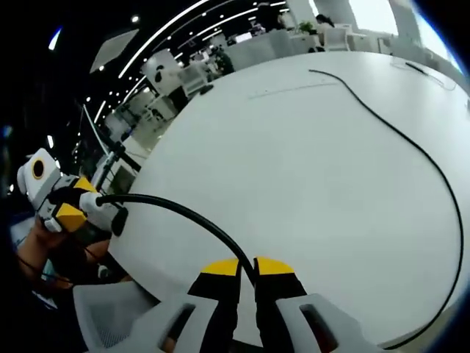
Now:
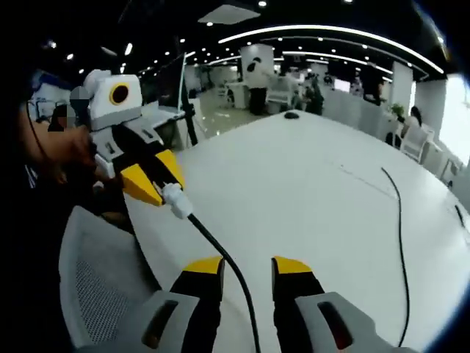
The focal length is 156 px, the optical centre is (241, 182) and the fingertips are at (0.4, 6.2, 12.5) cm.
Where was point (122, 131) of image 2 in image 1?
[54, 193]
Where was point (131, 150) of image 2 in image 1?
[60, 199]
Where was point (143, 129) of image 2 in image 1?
[66, 180]
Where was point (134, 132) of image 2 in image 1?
[61, 187]
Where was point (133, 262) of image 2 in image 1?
[143, 304]
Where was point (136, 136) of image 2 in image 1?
[62, 188]
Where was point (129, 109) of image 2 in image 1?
[50, 175]
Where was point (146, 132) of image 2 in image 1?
[67, 180]
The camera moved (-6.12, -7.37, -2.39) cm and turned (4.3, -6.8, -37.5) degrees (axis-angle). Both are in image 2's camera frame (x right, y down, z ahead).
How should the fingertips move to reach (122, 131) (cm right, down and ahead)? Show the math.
In image 1: (54, 193)
Lens distortion: too large to triangulate
Depth: about 15.0 cm
Right of the camera: about -15.6 cm
Down from the camera: about -6.7 cm
From the fingertips = (right, down, depth) - fingertips = (-15.6, -6.7, 15.0) - (0.4, 6.2, 12.5) = (-16.0, -12.9, 2.5) cm
If I closed now, would that point be between the fingertips? no
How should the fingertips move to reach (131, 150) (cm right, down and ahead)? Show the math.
In image 1: (60, 199)
Lens distortion: too large to triangulate
Depth: about 16.2 cm
Right of the camera: about -14.4 cm
Down from the camera: about -4.2 cm
From the fingertips = (right, down, depth) - fingertips = (-14.4, -4.2, 16.2) - (0.4, 6.2, 12.5) = (-14.8, -10.4, 3.7) cm
If I closed now, would that point be between the fingertips? no
